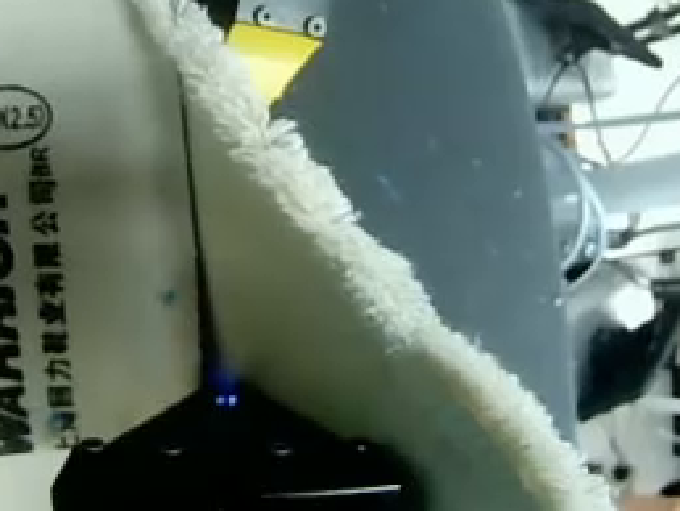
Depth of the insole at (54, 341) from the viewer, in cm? 9.1
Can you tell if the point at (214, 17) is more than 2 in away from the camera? yes
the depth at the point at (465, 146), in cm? 19.4
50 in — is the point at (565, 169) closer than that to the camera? yes
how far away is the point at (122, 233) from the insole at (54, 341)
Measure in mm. 24
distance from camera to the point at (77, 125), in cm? 9.3
